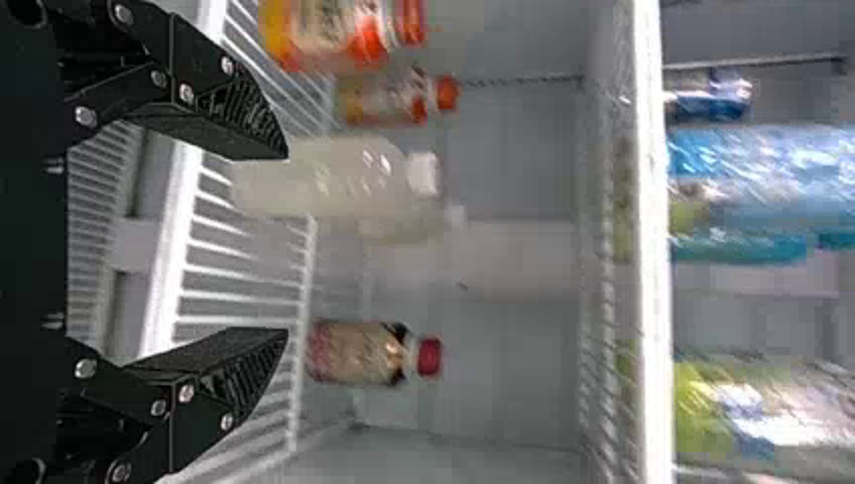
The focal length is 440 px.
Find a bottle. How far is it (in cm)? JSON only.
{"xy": [363, 353], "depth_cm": 40.7}
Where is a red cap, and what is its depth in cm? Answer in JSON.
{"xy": [428, 368], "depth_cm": 40.5}
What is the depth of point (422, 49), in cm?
54.5
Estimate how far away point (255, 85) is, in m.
0.166
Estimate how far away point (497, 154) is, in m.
0.602
